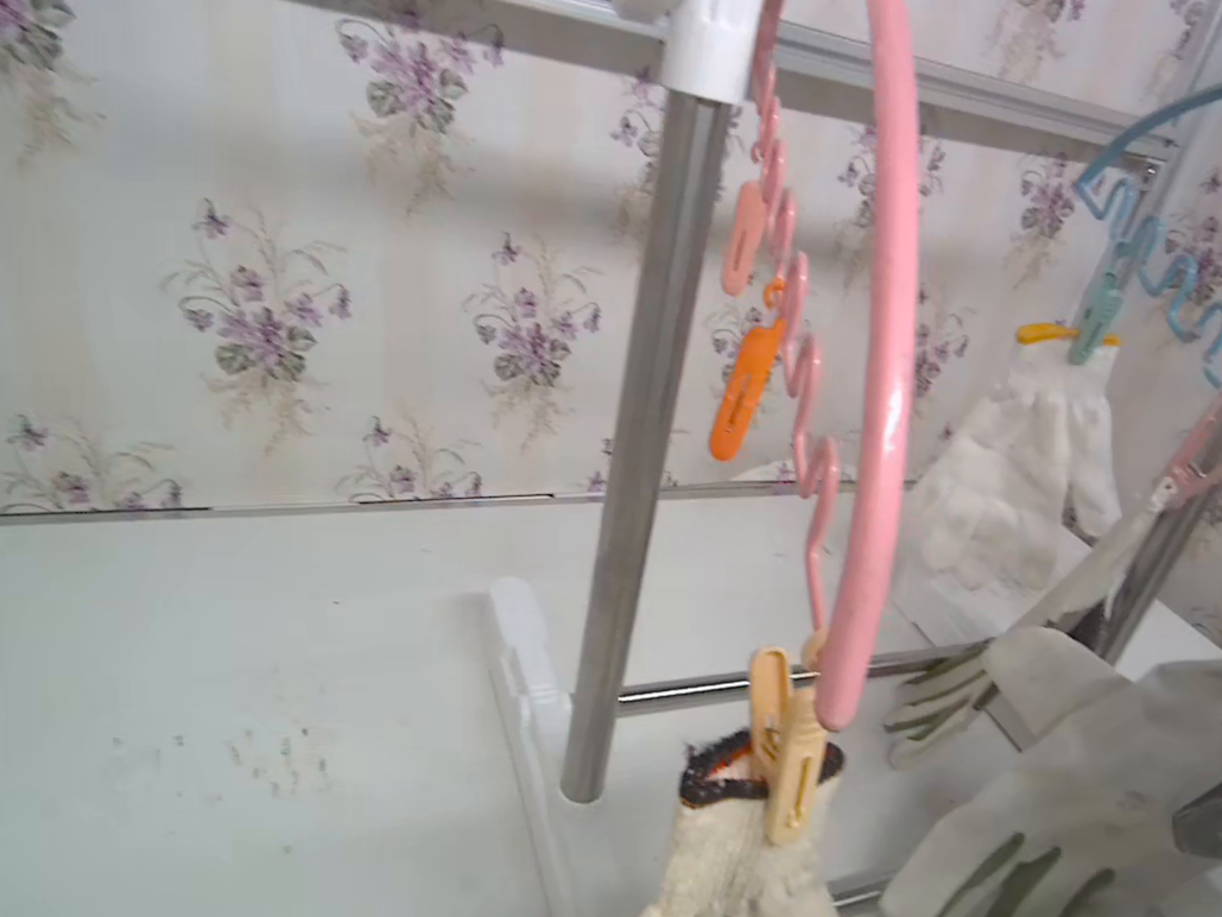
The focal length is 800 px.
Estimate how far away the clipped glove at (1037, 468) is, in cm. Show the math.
Actual size ≈ 18.8 cm
Edges: (956, 578), (1109, 373)
Size in the image = √((1109 - 956)² + (578 - 373)²) = 256 px
Distance from the camera = focal length × actual size / size in the image = 800 × 18.8 / 256 = 58.8 cm
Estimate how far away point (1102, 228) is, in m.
0.918
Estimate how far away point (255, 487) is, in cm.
66.2
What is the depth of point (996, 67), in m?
0.767
